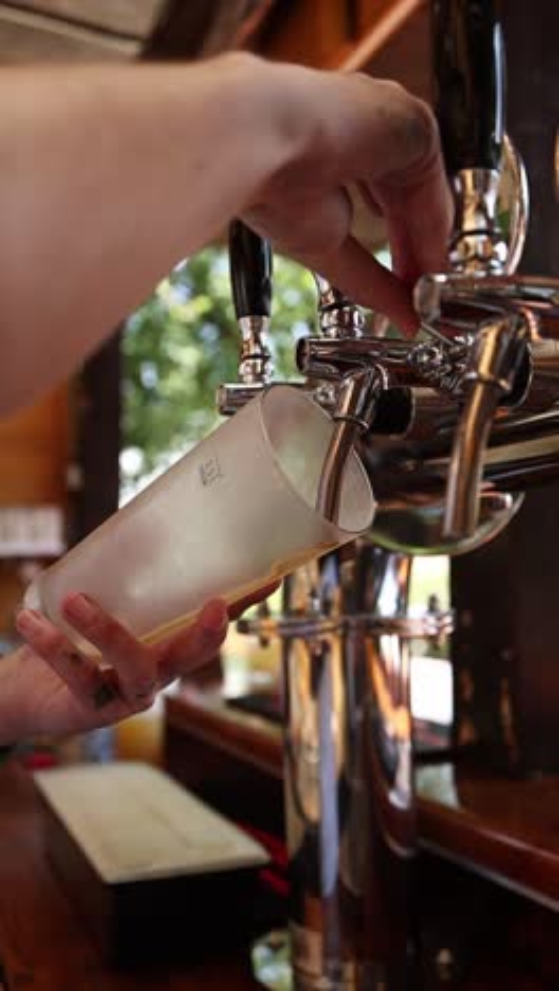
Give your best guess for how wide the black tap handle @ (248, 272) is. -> Approximately 22 millimetres.
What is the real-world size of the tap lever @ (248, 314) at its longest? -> Approximately 107 millimetres.
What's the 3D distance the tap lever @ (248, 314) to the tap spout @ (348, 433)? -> Approximately 200 millimetres.
